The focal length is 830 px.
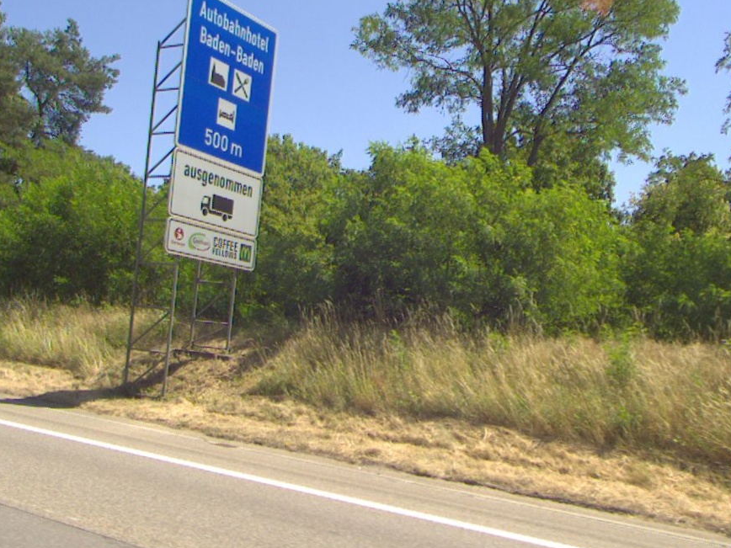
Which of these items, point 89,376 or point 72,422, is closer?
point 72,422

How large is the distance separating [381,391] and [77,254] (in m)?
13.4

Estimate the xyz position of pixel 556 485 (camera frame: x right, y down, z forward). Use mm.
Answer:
(3016, 3196, 12772)

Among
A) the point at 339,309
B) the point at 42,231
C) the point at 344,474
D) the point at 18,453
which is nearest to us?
the point at 18,453

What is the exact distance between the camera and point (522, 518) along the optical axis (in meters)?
10.5

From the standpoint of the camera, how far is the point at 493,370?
1676cm

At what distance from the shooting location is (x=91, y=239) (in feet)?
86.6

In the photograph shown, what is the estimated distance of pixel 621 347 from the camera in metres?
15.1

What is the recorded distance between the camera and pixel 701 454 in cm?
1331

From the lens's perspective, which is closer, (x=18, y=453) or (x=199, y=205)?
(x=18, y=453)

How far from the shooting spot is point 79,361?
22.1 metres

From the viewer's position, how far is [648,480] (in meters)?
12.8

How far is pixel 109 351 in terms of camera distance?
73.4 feet

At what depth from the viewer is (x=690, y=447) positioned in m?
13.4

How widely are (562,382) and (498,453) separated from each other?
7.09ft

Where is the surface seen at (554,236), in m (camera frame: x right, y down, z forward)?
(4.25, -0.77, 18.82)

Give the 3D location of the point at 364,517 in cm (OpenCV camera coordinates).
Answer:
(-2, 260, 900)

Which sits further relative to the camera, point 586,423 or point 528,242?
point 528,242

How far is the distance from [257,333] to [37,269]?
11701mm

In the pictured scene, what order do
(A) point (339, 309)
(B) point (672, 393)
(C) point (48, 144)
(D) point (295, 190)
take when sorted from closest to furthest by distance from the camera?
(B) point (672, 393) < (A) point (339, 309) < (C) point (48, 144) < (D) point (295, 190)

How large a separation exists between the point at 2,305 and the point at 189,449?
1586 cm

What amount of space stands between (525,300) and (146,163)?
31.3ft

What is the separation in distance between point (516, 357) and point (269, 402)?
5392 mm
